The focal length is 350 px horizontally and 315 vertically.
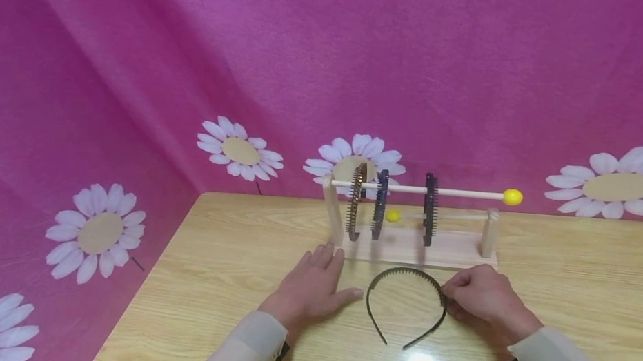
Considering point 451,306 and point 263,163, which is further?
point 263,163

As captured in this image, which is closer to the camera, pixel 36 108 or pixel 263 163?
pixel 36 108

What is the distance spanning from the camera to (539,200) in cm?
60.8

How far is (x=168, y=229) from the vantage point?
72.5 centimetres

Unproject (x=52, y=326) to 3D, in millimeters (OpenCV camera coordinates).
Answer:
(-397, 240, 482)

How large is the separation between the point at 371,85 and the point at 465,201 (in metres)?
0.30

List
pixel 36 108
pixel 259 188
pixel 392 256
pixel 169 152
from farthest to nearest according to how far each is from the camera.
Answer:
pixel 259 188 → pixel 169 152 → pixel 392 256 → pixel 36 108

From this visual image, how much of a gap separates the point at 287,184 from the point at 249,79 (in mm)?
291

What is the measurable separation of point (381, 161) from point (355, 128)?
88mm

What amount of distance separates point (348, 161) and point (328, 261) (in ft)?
0.66

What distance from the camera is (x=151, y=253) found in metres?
0.68

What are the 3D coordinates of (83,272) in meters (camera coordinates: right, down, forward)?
(-0.372, 0.160, 0.516)

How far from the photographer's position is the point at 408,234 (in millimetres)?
635

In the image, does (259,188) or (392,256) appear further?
(259,188)

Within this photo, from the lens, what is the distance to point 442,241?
61.2 centimetres

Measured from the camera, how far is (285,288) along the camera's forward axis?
500 mm

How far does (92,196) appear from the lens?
0.51 m

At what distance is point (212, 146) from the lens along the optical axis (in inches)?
26.84

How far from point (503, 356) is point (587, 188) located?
0.32 meters

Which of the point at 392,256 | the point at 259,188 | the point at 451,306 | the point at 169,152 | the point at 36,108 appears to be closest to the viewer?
the point at 36,108

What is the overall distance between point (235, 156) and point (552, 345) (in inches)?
22.96

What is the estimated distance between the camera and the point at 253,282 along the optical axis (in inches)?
24.73

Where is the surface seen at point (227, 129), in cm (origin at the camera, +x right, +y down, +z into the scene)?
(-17.5, -10.6, 63.5)
